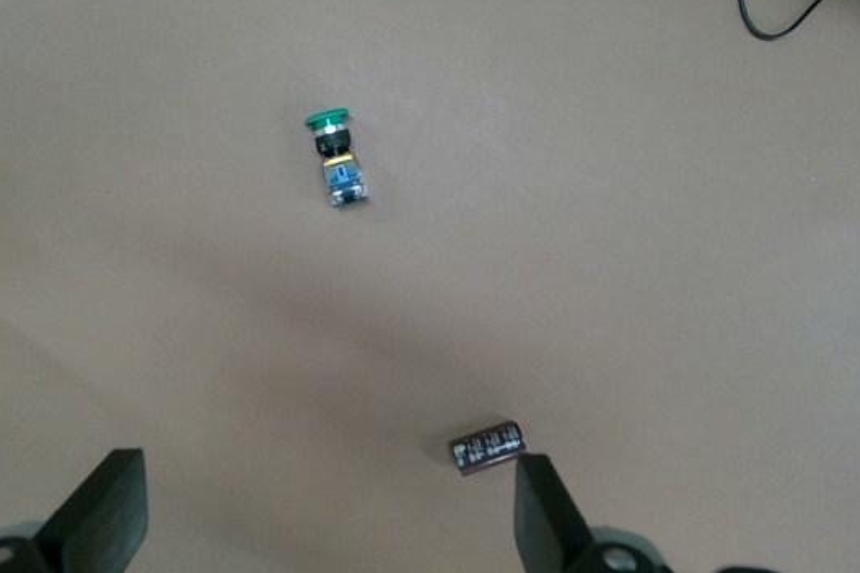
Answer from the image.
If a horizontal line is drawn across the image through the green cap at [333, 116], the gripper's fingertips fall below it.
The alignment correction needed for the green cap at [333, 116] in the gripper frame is 2.3 cm to the left and 12.0 cm up.
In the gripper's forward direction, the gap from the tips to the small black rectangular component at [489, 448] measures 36.3 cm.
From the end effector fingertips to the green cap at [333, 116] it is 39.4 cm.
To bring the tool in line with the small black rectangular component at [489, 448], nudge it right.
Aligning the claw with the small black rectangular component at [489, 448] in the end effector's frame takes 11.0 cm to the right and 16.4 cm down.
